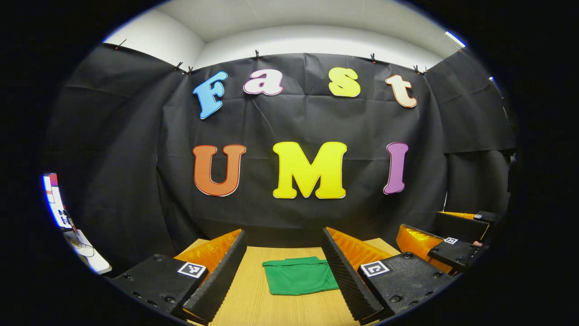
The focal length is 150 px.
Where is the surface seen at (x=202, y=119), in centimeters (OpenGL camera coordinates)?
(-44.8, 27.8, -63.0)

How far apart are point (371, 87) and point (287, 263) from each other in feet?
3.698

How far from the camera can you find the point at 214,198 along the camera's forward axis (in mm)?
641

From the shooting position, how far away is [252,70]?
62.6 centimetres

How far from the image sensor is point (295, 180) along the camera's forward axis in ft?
2.098

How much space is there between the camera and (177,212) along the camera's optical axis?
63.1cm

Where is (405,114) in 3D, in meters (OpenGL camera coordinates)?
(0.701, 0.348, -0.593)

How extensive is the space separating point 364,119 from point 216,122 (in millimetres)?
754

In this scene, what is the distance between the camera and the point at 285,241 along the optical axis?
646 mm

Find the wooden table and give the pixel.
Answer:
(253, 299)

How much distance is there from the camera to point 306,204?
646 mm

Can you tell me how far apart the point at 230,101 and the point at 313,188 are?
2.100 ft

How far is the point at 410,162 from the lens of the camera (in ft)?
1.865

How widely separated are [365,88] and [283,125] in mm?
557

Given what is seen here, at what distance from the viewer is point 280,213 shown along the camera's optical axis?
64.5 cm
